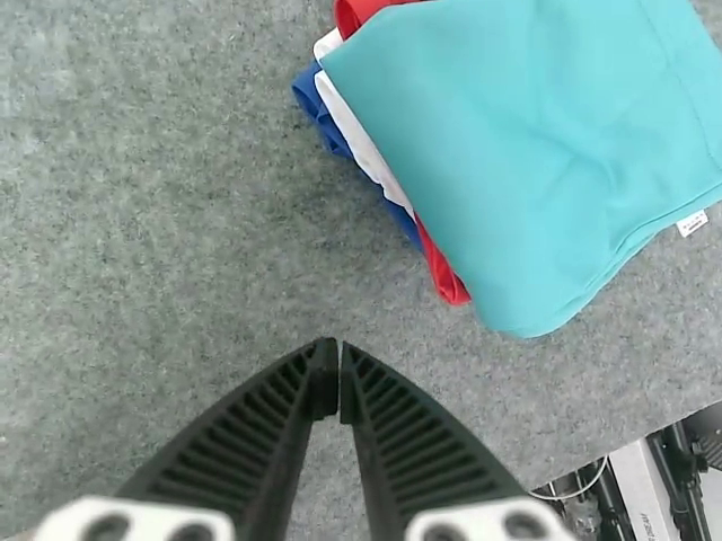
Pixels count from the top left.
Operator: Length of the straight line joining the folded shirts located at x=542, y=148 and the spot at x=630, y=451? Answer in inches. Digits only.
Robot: 42.4
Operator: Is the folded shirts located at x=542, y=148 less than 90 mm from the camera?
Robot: no
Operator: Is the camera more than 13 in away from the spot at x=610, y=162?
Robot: no
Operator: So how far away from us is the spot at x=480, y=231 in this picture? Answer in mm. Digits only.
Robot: 195
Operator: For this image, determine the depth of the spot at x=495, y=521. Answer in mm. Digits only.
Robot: 75
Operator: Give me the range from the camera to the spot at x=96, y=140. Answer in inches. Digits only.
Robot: 9.1
